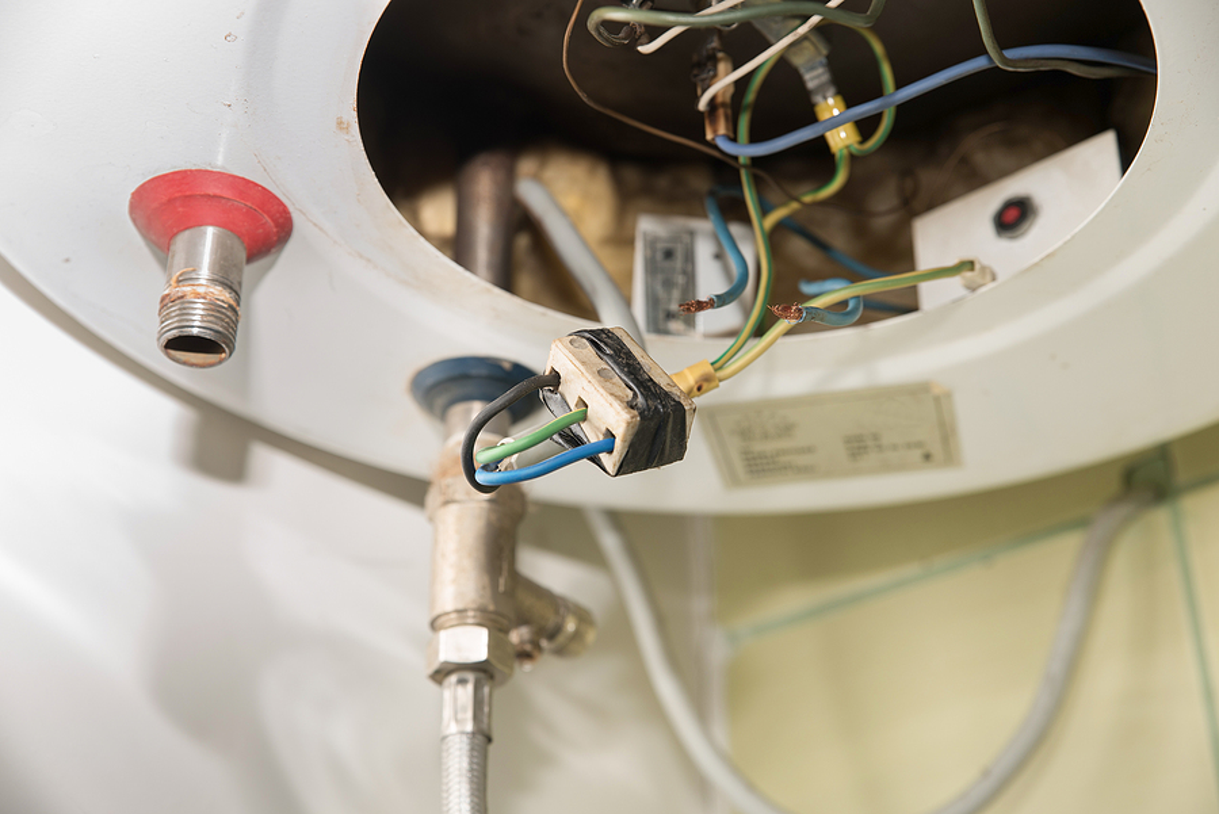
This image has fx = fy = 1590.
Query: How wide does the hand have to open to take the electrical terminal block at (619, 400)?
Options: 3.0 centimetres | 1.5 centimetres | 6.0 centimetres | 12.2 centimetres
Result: 3.0 centimetres
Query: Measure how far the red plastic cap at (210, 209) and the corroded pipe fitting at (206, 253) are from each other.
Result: 1.2 centimetres
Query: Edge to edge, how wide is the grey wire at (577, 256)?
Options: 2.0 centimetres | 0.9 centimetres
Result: 0.9 centimetres
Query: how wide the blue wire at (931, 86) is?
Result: 0.4 centimetres
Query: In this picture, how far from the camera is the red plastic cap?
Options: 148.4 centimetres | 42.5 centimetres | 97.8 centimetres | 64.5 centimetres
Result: 42.5 centimetres
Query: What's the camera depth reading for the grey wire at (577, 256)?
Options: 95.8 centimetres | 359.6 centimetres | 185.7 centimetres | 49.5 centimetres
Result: 49.5 centimetres
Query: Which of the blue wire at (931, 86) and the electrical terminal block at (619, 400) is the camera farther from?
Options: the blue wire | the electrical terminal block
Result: the blue wire
